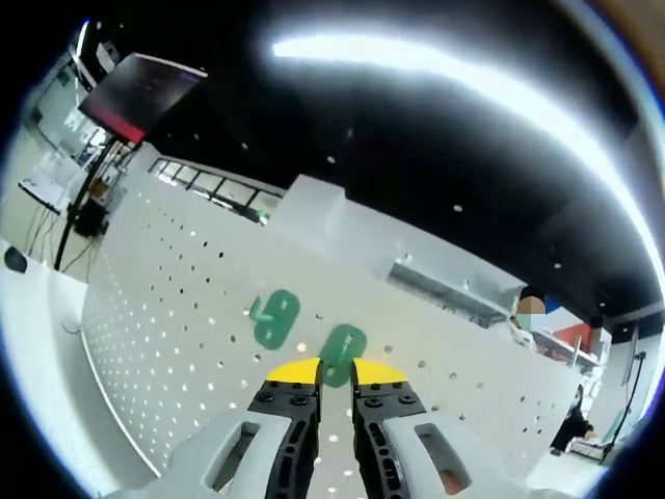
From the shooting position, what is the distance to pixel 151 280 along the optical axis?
0.184m

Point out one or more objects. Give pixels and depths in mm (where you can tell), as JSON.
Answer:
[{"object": "monitor", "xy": [140, 92]}, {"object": "plate", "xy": [187, 313], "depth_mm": 164}]

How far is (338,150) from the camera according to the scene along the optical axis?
92.86 inches

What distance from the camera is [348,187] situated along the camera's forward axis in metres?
2.880

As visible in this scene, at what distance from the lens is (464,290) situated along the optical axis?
1.945 m

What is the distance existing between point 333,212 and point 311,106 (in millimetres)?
1417

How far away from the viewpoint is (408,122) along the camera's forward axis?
161.8cm

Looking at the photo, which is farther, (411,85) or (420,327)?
(411,85)

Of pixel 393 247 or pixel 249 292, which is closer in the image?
pixel 249 292

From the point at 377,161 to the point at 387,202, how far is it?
63.5cm

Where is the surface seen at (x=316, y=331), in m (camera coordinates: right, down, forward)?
(-0.014, 0.050, 0.145)

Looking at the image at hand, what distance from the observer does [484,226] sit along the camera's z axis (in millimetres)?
2160

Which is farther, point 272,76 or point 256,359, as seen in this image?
point 272,76

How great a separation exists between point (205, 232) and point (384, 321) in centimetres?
18.1

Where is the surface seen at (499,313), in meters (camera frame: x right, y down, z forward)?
(1.793, 0.611, 1.881)

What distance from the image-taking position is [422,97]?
132.0 cm

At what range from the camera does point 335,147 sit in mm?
2340

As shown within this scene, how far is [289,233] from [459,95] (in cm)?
243.2
